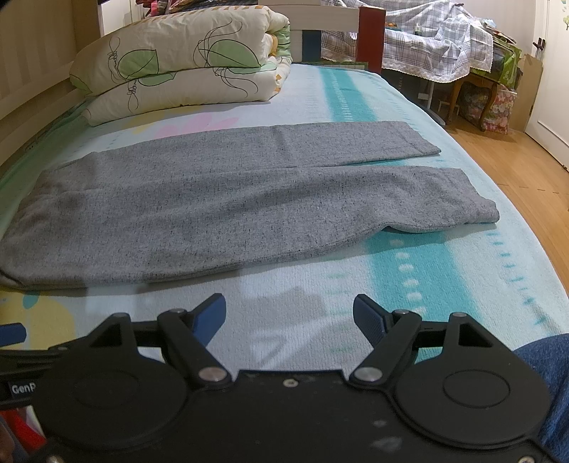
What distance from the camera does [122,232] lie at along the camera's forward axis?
320 millimetres

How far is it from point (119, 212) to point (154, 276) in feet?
0.463

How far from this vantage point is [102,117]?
651 millimetres

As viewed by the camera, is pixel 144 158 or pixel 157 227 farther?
pixel 144 158

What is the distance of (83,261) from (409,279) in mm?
425

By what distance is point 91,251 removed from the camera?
298mm

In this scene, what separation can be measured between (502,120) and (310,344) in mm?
2409

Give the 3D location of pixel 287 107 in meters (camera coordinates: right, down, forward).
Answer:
(-0.012, -0.338, 0.629)

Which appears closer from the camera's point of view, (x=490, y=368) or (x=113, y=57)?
(x=490, y=368)

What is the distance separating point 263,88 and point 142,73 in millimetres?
387

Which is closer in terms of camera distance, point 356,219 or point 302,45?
point 356,219

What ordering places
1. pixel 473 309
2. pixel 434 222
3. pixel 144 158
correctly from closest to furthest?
pixel 473 309
pixel 434 222
pixel 144 158

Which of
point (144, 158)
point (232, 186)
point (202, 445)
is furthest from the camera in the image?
point (144, 158)

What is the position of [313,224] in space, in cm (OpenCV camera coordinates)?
(2.7, -1.6, 32.8)

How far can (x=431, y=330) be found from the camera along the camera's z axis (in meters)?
0.079

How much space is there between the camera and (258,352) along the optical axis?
0.227 m

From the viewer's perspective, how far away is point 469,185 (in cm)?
37.5

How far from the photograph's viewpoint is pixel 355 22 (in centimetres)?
86.1

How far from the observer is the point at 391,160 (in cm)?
44.1

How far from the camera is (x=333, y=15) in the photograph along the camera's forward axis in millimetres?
844

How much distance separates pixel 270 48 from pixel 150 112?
0.420 metres

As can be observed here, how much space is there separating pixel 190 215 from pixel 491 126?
2.332 meters

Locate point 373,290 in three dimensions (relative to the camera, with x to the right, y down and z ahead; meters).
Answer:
(0.087, 0.055, 0.265)
